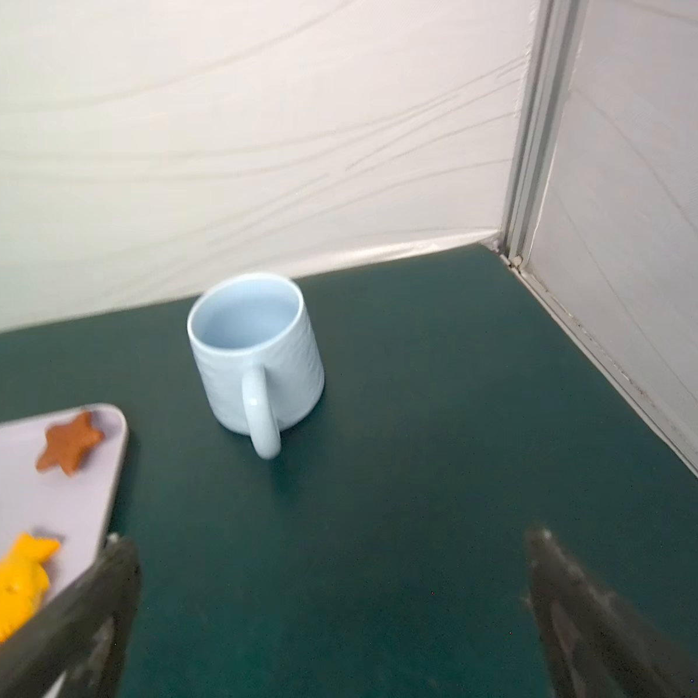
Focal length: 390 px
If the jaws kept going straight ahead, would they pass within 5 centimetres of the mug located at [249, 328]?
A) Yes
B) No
B)

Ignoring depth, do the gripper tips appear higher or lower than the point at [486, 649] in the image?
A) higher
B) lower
A)

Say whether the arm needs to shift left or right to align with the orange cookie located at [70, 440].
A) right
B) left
B)

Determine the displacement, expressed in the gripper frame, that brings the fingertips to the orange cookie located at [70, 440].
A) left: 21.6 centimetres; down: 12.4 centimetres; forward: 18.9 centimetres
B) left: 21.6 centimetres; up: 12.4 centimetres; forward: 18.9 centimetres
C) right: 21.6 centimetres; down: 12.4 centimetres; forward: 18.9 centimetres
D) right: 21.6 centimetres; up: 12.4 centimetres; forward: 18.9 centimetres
A)

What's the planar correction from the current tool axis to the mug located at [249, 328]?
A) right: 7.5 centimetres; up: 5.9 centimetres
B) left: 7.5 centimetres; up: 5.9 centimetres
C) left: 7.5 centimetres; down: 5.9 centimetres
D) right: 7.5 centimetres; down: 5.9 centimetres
C)

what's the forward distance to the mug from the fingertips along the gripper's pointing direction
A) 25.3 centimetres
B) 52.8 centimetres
A)

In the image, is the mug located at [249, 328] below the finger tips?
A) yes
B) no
B)

